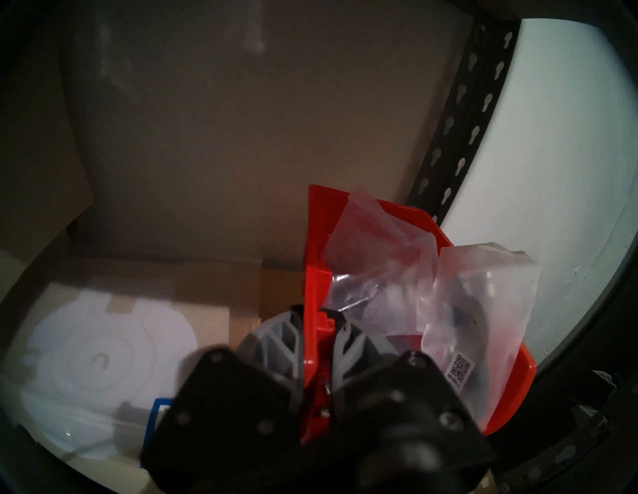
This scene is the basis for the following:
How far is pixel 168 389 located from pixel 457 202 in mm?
392

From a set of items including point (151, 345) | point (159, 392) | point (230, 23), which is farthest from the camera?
point (230, 23)

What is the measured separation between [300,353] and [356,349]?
2.1 centimetres

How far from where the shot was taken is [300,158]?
0.907ft

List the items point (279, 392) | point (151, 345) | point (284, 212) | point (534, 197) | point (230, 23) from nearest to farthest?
point (279, 392) < point (151, 345) < point (230, 23) < point (284, 212) < point (534, 197)

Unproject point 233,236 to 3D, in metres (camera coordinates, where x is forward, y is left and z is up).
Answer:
(0.320, 0.111, 0.012)

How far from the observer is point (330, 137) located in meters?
0.27

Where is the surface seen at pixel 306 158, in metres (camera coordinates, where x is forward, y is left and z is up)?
(0.277, 0.012, 0.101)

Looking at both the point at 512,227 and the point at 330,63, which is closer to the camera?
the point at 330,63

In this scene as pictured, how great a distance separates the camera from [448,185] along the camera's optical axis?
11.03 inches

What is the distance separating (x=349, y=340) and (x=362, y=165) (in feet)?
0.80

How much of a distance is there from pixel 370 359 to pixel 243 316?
14.4cm

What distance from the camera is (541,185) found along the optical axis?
13.40 inches

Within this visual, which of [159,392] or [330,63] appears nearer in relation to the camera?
[159,392]

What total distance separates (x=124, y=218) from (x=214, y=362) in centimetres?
30.9

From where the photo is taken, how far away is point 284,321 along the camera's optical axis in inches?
4.09

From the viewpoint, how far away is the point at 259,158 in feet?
0.89

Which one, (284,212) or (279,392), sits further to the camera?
(284,212)

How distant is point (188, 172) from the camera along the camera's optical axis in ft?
0.87

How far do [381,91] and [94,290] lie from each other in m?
0.34

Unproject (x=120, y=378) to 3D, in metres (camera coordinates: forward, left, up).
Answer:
(0.127, 0.123, -0.083)

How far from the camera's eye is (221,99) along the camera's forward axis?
231 mm

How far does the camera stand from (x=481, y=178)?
1.058 feet
